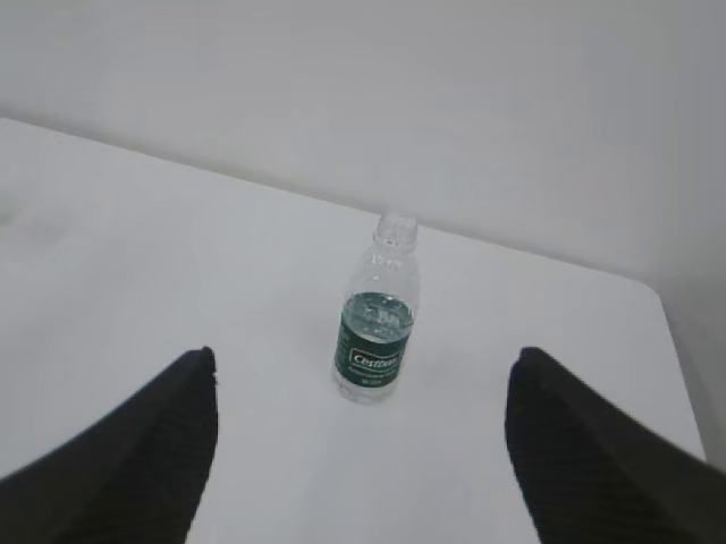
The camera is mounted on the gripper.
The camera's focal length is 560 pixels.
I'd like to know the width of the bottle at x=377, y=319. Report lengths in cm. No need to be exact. 6 cm.
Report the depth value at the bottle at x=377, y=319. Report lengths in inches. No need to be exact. 17 in.
